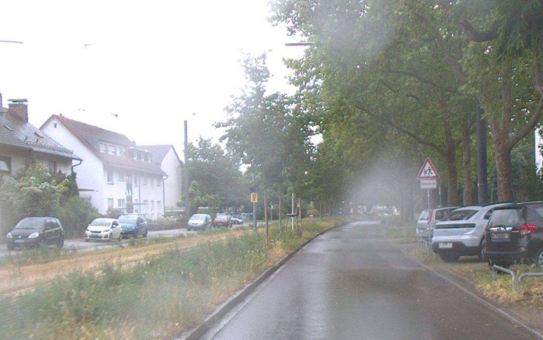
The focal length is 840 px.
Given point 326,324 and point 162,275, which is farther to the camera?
point 162,275

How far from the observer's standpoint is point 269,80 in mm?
31758

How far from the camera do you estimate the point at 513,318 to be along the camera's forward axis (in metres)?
11.7

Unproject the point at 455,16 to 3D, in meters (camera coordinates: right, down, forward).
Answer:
(4.13, -3.27, 18.61)

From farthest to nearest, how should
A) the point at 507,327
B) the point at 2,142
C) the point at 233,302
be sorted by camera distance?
the point at 2,142 → the point at 233,302 → the point at 507,327

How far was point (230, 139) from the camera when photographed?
3151 centimetres

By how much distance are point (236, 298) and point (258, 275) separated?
14.8 feet

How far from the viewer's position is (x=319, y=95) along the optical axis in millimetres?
43643

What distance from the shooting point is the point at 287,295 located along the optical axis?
15623 mm

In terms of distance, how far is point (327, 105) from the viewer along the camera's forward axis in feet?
133

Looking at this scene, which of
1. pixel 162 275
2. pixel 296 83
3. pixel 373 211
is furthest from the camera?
pixel 296 83

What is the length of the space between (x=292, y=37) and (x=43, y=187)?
97.1 ft

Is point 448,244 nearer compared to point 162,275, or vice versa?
point 162,275

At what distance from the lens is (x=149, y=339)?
28.4ft

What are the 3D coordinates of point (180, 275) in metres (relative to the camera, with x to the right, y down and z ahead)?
(-1.67, 1.84, 15.63)

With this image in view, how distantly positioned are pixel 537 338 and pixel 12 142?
56917 millimetres

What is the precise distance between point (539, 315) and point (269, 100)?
2167 centimetres

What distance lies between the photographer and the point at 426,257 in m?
26.5

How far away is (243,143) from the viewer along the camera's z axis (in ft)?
101

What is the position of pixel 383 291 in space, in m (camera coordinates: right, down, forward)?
(4.06, 4.22, 30.15)

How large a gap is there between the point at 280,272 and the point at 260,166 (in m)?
11.1

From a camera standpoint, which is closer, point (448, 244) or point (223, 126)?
point (448, 244)

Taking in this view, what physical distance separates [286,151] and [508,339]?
22237mm
